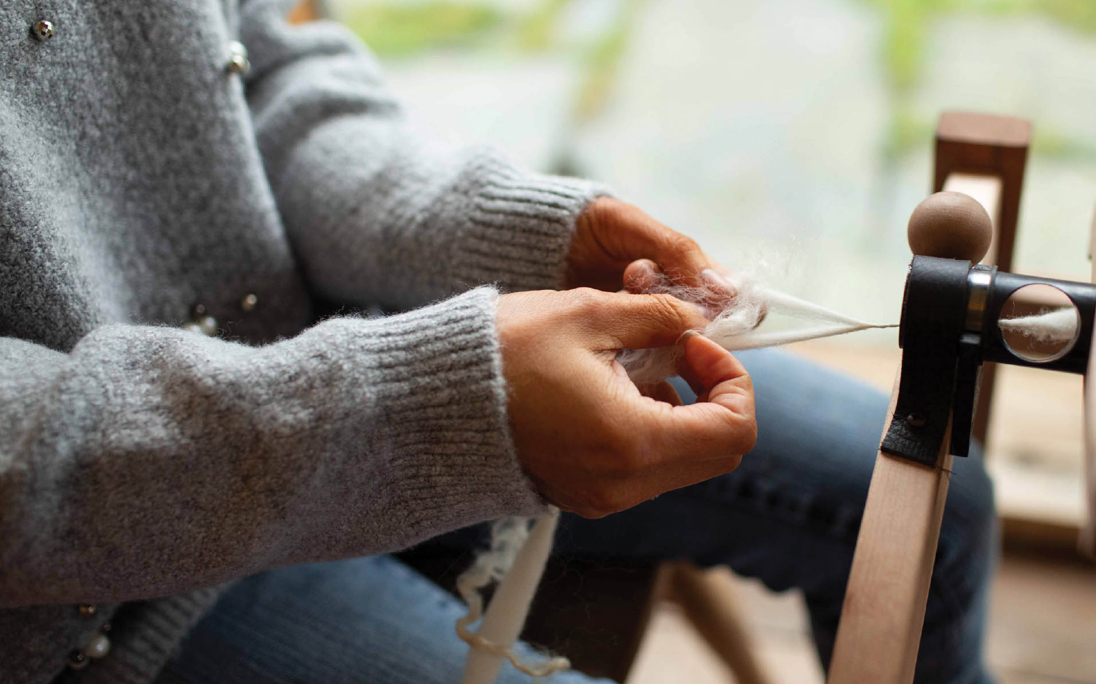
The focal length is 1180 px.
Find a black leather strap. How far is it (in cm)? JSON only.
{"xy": [929, 356], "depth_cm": 42.5}
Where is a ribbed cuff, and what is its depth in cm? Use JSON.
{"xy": [448, 419], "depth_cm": 43.9}
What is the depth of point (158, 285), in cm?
55.1
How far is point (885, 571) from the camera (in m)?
0.40
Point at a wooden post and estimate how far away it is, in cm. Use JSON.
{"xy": [992, 161], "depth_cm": 58.2}
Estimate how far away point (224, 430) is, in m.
0.43
